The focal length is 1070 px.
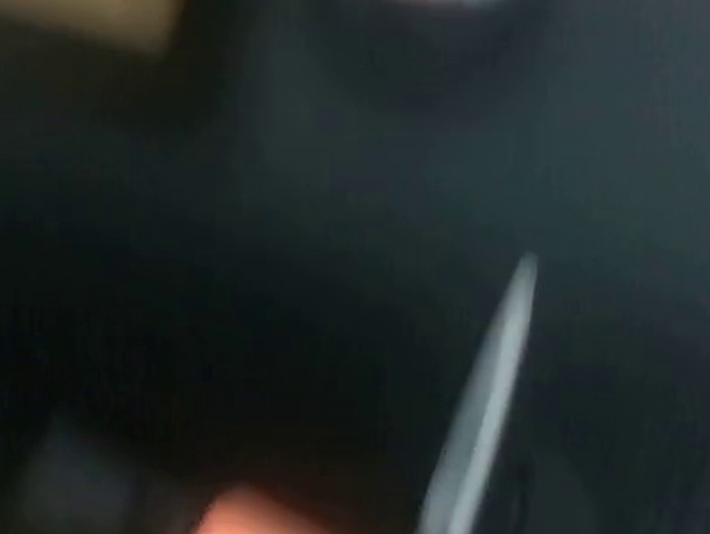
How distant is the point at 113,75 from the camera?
0.286 m

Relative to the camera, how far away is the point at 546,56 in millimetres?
288

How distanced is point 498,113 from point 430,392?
76 mm

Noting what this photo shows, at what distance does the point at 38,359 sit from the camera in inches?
10.76

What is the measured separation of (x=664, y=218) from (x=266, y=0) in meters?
0.120

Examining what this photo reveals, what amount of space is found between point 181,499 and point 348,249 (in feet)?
0.251

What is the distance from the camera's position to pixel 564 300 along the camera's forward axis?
276 millimetres

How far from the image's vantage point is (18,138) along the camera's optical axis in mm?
282

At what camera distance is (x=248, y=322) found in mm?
275

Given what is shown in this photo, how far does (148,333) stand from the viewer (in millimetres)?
275

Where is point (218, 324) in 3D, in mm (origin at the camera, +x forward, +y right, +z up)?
(275, -35, -15)

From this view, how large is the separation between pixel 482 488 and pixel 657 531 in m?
0.045

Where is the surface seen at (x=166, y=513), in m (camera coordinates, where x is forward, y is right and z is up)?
(0.268, -0.047, -0.062)

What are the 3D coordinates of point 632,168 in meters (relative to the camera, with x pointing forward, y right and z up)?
(0.283, 0.073, 0.026)

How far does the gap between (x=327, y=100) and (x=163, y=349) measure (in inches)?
3.07

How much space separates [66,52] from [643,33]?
0.152 m

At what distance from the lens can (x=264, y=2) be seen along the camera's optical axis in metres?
0.291

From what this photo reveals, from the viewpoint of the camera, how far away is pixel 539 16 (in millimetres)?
290
